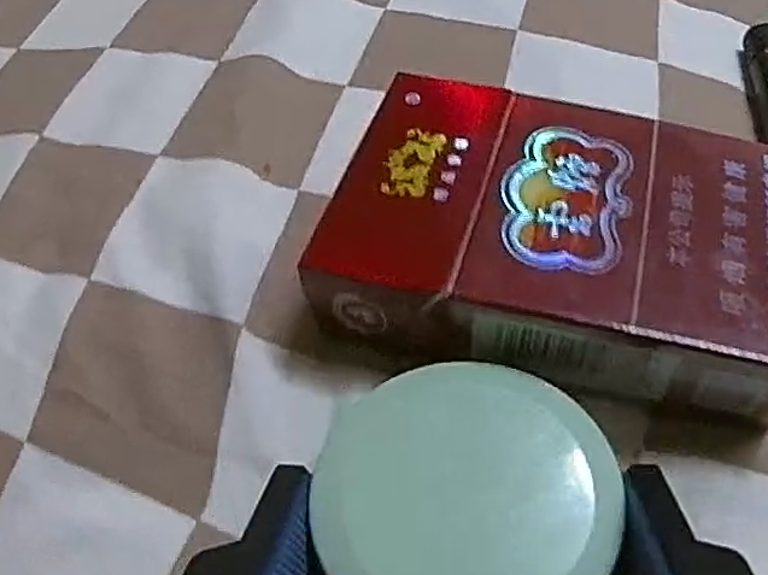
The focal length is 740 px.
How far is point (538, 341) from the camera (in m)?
0.12
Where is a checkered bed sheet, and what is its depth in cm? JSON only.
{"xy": [105, 145], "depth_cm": 17.0}
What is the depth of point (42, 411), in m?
0.13
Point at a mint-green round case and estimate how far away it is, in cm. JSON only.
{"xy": [461, 520], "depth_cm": 10.6}
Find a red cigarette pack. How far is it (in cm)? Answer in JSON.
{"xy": [552, 242], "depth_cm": 12.5}
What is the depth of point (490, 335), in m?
0.12
